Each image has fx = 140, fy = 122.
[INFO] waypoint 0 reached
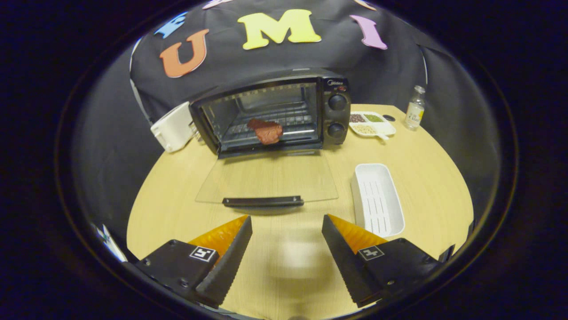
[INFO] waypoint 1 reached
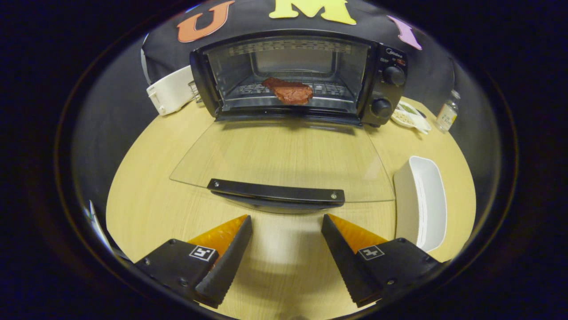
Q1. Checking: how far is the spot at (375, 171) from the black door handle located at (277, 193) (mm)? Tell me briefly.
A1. Close to 148 mm.

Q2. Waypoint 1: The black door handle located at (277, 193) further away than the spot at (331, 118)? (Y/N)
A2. N

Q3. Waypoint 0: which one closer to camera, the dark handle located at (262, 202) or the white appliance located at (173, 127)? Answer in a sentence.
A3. The dark handle sits closer.

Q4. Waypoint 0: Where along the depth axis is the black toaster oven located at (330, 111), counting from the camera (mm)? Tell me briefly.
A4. 265 mm or so.

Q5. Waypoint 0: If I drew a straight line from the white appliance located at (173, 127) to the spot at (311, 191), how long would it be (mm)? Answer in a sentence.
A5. My estimate is 554 mm.

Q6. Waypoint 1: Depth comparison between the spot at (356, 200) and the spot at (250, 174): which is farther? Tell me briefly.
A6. Probably the spot at (250, 174).

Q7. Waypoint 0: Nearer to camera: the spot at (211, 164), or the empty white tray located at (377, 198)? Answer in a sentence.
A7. The empty white tray located at (377, 198) is closest.

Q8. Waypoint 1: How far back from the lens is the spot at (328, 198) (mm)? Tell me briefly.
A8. 120 mm from the camera.

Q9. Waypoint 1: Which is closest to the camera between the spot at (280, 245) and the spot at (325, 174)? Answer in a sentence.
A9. The spot at (280, 245) is in front.

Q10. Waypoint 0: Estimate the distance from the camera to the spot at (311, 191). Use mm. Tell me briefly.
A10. Approximately 267 mm.

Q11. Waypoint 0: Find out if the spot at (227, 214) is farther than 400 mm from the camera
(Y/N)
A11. N

